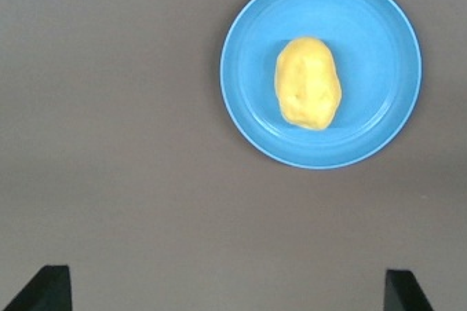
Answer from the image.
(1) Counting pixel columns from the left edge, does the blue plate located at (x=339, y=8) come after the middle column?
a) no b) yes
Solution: b)
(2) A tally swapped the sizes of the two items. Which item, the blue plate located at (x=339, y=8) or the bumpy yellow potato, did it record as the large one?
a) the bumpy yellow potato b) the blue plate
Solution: a)
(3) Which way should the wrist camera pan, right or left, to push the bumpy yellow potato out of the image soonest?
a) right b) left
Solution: b)
